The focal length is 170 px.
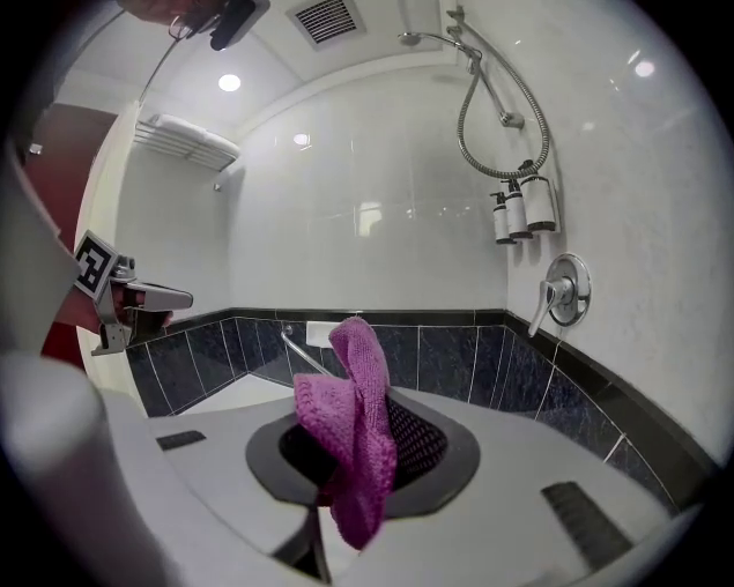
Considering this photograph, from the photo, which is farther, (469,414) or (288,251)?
(288,251)

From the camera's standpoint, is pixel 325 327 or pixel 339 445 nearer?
pixel 339 445

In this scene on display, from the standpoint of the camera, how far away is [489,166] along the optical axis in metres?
0.478

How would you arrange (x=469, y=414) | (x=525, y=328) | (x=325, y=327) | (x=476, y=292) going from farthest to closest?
(x=325, y=327) > (x=476, y=292) > (x=525, y=328) > (x=469, y=414)

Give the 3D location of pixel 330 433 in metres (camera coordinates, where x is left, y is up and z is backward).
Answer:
(0.017, -0.064, -0.066)

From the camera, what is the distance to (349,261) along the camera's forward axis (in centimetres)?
69.9

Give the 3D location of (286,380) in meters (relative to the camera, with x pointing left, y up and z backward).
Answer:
(0.490, -0.527, -0.938)

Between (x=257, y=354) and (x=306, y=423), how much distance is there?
46.99 inches

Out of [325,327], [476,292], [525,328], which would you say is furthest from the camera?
[325,327]

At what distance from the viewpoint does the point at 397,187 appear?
597 millimetres

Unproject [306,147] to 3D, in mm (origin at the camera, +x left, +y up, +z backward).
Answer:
(288, 704, -677)

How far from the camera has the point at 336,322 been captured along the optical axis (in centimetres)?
75.2

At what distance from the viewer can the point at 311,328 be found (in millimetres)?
788

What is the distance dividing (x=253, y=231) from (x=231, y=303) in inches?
19.96

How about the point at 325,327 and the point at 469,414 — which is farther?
the point at 325,327

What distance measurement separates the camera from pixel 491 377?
58.7cm

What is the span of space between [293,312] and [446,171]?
902mm

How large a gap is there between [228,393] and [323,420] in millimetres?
1268

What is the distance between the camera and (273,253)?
81.7 centimetres

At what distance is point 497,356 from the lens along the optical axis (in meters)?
0.572

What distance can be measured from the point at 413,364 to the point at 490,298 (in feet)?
1.306

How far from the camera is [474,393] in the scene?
0.617m

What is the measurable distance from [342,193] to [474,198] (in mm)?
505
